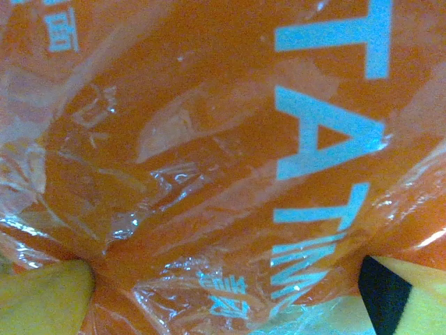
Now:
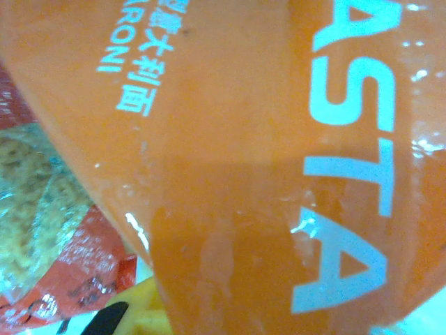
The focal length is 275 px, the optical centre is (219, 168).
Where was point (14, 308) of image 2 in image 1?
out of view
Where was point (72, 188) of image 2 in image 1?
out of view
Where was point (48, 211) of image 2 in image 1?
out of view
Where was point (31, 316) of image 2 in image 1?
out of view
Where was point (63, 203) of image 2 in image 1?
out of view
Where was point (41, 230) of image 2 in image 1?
out of view
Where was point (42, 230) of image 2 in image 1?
out of view
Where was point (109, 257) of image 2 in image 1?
out of view
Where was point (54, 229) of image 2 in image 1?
out of view
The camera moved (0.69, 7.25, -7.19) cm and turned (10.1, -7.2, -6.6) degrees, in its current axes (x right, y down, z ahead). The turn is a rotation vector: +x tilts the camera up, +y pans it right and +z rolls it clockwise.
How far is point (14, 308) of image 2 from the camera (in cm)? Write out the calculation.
Same point in image 1: out of view, so can't triangulate
Depth ~ 18.8 cm
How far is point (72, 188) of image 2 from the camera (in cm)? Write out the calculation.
Same point in image 1: out of view, so can't triangulate
Depth ~ 17.5 cm
